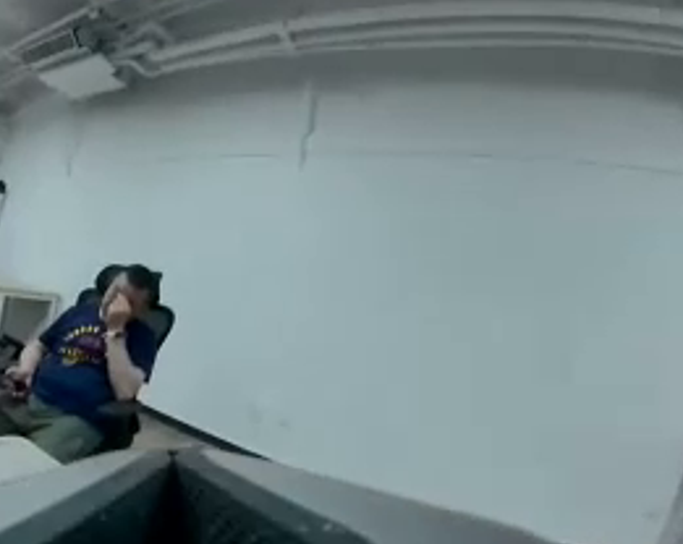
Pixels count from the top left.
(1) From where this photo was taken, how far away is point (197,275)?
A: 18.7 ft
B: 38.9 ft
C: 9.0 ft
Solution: C
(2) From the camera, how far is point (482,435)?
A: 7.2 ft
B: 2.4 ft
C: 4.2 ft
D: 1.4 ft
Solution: A
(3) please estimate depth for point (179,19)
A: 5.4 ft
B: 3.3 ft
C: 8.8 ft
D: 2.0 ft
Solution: C
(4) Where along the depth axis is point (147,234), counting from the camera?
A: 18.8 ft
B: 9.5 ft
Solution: B
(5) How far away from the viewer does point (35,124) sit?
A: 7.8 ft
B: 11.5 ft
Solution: B
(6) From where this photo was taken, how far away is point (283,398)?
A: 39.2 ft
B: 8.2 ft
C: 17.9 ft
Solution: B
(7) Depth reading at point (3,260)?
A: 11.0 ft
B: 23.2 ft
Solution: A
